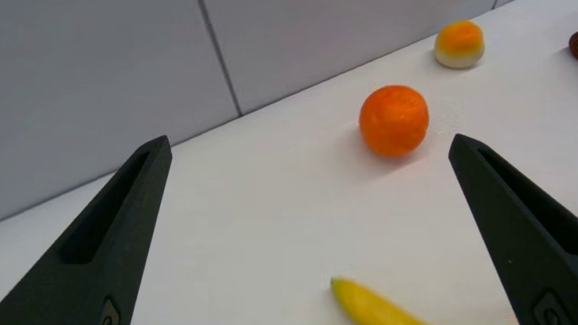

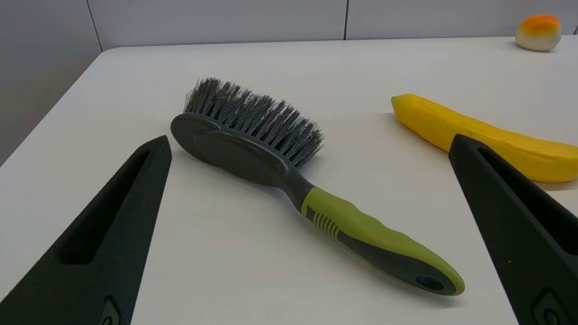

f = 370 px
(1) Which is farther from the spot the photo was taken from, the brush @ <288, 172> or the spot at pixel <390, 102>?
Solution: spot at pixel <390, 102>
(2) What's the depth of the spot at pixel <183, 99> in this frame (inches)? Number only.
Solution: 17.9
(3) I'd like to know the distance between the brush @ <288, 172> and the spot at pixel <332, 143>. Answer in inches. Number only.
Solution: 3.9
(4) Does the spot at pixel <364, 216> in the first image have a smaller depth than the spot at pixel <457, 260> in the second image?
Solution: no
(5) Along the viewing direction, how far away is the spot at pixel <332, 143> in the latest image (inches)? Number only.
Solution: 14.9
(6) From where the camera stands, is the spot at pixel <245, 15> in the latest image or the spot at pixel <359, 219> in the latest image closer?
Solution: spot at pixel <359, 219> in the latest image
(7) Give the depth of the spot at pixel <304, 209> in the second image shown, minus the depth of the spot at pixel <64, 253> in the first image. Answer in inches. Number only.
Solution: 7.8
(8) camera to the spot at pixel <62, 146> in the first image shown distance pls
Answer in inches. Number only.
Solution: 16.2
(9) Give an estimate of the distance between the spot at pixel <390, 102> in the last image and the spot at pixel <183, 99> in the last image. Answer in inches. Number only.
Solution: 9.9
